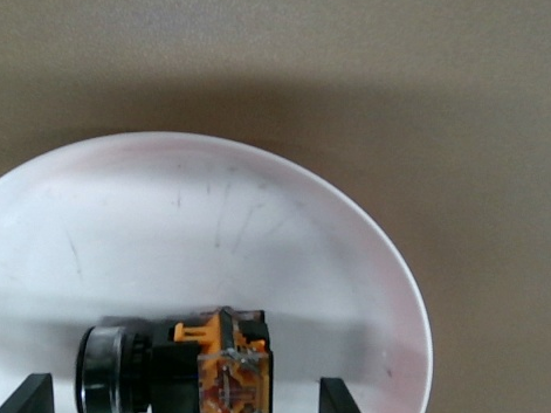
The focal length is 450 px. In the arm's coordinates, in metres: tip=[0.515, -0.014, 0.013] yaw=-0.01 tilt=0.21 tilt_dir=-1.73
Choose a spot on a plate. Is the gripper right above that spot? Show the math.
Plate: at (145, 226)
Going straight down, the gripper lands at: (190, 387)
Offset right in the image: about -0.016 m
Offset up in the image: about 0.057 m
Image right, in the arm's axes = (cos(yaw), sin(yaw)) = (cos(-0.01), sin(-0.01)) = (1.000, -0.010)
Image up, in the arm's axes = (-sin(yaw), cos(yaw)) = (0.010, 1.000)
Move = offset right * image right + offset up * image up = -0.016 * (1.000, -0.010) + 0.057 * (0.010, 1.000) = (-0.015, 0.057) m
Target = tip + move = (0.515, -0.014) + (-0.015, 0.057) = (0.500, 0.043) m
Distance to move = sqrt((-0.015)^2 + 0.057^2) = 0.059 m
Lined up (within 0.02 m)? 0.059 >= 0.02, so no
